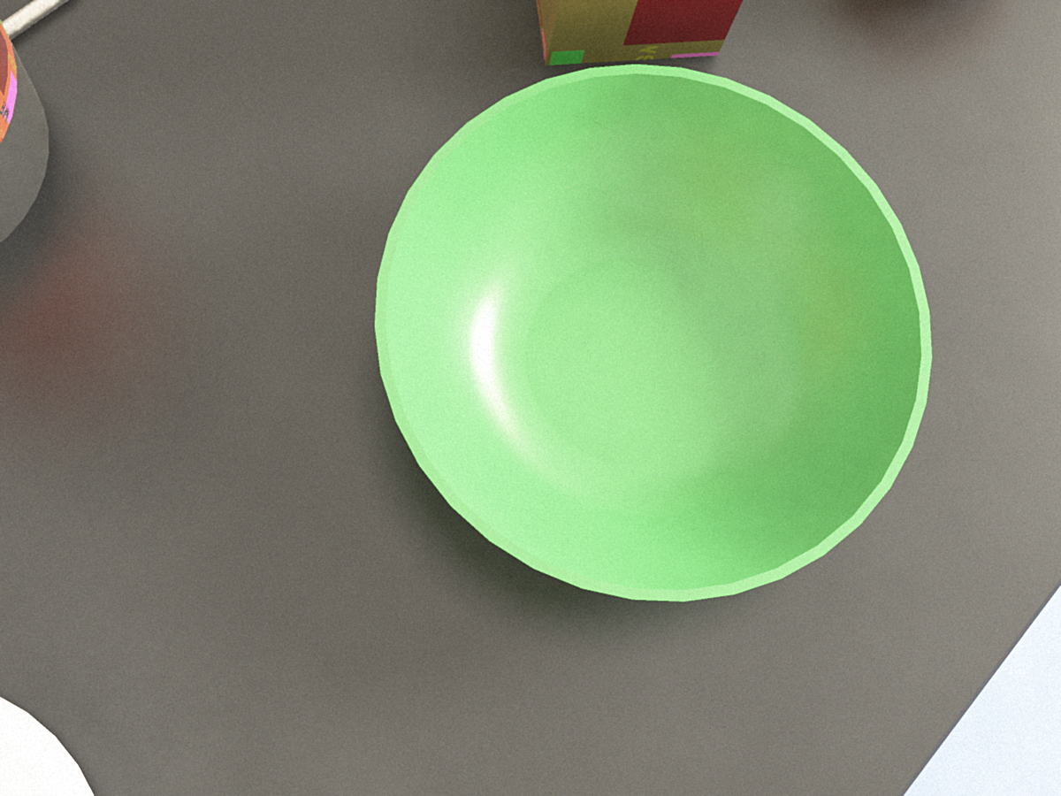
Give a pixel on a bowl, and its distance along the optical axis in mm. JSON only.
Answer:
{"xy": [652, 332], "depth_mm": 431}

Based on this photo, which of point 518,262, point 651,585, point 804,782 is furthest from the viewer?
point 518,262

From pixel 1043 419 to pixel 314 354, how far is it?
232mm

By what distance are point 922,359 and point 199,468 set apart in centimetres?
21.3

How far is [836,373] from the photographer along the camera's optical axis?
0.418 metres

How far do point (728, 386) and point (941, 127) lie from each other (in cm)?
12.3

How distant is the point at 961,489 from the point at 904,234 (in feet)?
0.279

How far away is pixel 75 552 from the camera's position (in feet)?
1.308

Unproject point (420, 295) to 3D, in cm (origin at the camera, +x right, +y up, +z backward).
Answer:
(-3.2, 3.0, -40.1)

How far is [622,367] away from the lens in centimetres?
42.7

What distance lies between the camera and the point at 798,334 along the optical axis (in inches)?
16.88

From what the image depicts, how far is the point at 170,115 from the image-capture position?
17.24 inches

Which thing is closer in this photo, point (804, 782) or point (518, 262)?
point (804, 782)

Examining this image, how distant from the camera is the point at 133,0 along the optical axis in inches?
17.61

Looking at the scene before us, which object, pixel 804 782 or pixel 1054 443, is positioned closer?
pixel 804 782

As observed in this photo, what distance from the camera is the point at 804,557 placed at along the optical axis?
1.233ft

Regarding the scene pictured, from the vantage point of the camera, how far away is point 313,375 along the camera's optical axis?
42.0 cm

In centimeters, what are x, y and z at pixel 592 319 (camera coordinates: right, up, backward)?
(1.9, 2.4, -43.0)
